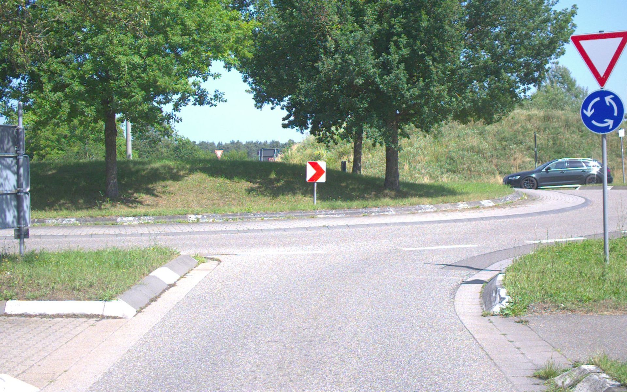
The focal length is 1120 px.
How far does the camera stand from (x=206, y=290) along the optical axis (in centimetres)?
1380

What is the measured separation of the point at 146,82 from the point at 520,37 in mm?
12356

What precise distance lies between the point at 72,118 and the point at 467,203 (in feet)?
34.7

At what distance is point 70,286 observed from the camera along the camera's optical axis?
12.5 m

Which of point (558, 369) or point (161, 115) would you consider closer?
point (558, 369)

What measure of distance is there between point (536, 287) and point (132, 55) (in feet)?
46.1

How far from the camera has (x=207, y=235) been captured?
2242cm

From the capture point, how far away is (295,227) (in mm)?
23538

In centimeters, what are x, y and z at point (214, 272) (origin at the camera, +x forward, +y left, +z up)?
(1588, 138, -113)

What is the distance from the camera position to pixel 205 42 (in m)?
26.7

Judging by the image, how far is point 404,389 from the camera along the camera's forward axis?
7930 mm

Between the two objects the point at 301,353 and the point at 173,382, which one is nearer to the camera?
the point at 173,382

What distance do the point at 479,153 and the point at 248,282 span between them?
48945mm

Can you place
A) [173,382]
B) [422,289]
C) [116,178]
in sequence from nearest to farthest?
[173,382]
[422,289]
[116,178]

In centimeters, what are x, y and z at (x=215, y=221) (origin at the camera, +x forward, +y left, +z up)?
(2466, 212, -66)

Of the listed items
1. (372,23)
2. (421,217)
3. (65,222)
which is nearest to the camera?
(65,222)

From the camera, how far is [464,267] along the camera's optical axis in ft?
54.4

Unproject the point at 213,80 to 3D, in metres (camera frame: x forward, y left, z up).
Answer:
(28.06, 2.45, 2.78)

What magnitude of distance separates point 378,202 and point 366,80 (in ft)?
10.1

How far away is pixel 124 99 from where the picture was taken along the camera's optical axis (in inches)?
986

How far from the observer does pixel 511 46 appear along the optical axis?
1159 inches

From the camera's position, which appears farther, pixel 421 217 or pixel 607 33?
pixel 421 217

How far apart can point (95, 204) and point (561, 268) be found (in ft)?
51.5
